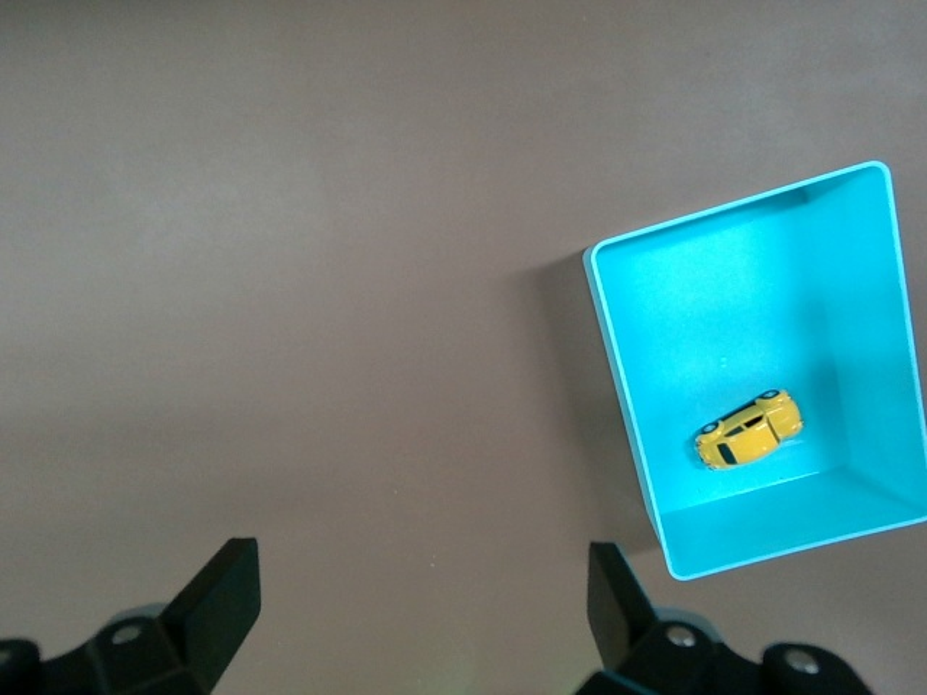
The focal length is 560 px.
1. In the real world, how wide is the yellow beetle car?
5 cm
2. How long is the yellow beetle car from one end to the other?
10 cm
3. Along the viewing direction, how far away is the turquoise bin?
56 cm
